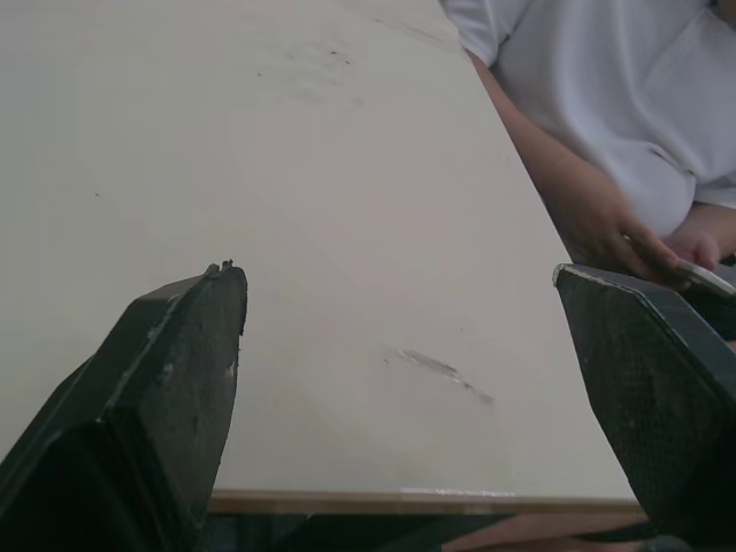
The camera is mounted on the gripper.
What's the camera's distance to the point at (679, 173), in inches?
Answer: Approximately 22.2 inches.
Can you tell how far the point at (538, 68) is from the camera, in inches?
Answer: Approximately 23.2 inches.
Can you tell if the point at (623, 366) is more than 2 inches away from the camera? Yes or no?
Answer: Yes.
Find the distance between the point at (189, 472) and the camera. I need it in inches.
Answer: Approximately 2.6 inches.
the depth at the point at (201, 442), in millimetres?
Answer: Approximately 72 millimetres.
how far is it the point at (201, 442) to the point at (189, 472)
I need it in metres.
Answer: Approximately 0.006 metres.
